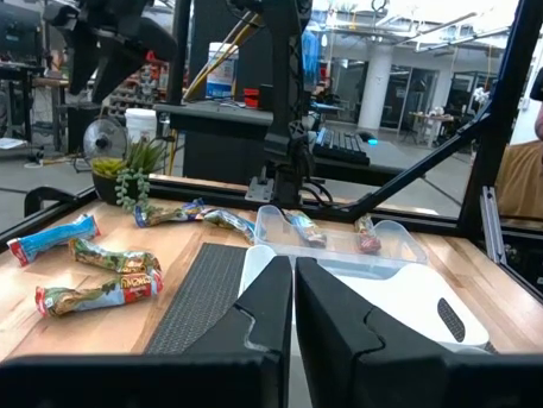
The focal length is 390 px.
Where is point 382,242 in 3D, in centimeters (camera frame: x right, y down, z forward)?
(16.7, 5.8, 59.0)

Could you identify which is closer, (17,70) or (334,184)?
(334,184)

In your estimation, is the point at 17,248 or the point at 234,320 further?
the point at 17,248

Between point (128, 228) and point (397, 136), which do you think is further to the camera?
point (397, 136)

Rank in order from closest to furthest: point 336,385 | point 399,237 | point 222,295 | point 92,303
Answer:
point 336,385 < point 92,303 < point 222,295 < point 399,237

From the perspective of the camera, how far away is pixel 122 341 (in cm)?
35.8

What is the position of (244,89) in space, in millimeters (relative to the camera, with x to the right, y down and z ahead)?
(-105, -431, 1453)

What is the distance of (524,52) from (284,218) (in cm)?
49.2

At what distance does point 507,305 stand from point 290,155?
0.423m

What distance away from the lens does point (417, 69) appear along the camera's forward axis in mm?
4218

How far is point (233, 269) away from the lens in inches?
20.24

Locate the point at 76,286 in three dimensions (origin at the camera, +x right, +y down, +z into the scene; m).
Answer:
(-0.226, 0.095, 0.436)

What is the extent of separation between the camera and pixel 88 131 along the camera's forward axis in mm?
3361

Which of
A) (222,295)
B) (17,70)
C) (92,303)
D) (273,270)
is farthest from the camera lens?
(17,70)

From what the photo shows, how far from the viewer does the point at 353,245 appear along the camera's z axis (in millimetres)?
641

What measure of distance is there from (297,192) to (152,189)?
0.946 feet

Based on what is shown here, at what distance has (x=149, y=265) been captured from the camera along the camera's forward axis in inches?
17.94

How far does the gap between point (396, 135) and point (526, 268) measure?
3.834 metres

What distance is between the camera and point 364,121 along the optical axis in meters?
4.396

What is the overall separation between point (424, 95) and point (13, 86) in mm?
4159

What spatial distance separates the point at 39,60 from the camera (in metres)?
3.465

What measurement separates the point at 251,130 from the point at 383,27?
373.0 cm

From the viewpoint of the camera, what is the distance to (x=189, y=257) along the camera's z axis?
532 mm
